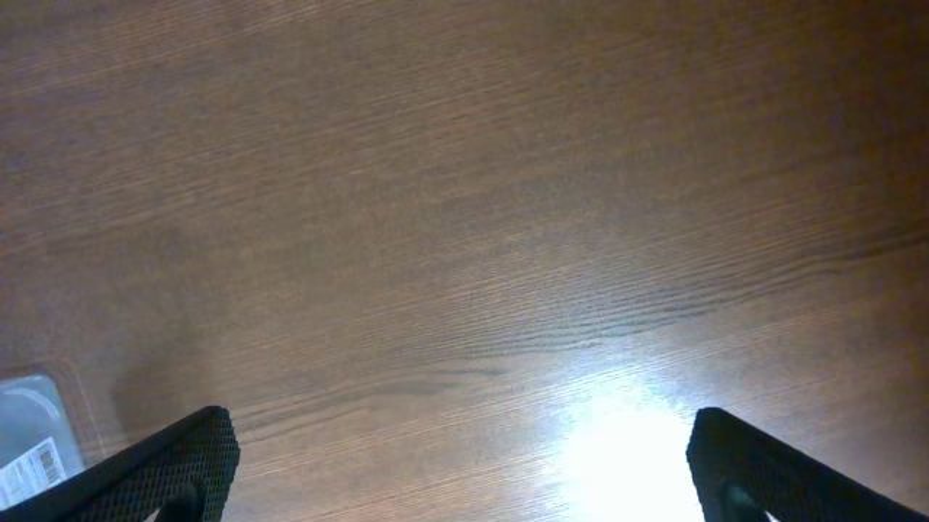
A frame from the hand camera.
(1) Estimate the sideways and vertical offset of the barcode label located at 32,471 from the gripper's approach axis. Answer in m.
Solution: Left: 0.27m / down: 0.17m
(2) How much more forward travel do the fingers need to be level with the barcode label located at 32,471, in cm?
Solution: 14cm
